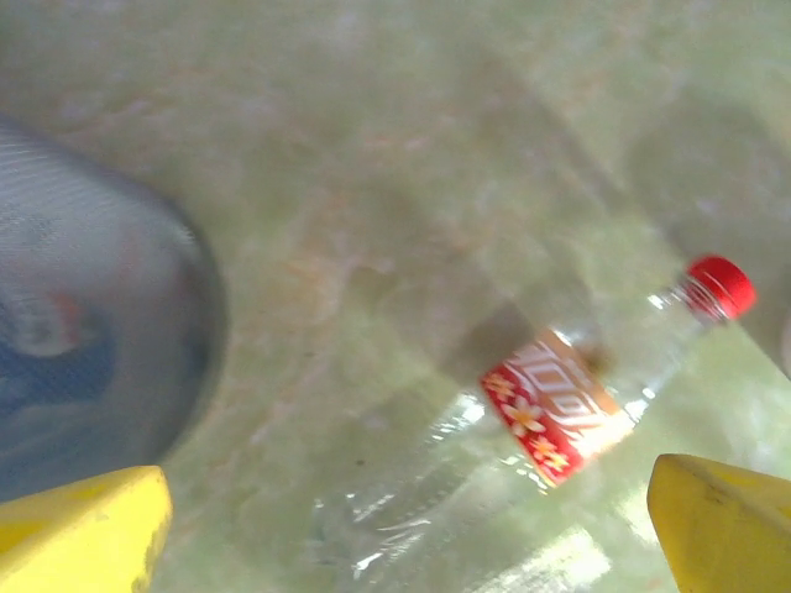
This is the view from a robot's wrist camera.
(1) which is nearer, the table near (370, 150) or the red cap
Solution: the red cap
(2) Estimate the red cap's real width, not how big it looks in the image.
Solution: about 3.1 centimetres
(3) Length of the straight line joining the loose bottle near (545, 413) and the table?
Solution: about 18.7 centimetres
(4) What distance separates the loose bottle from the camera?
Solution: about 20.9 centimetres
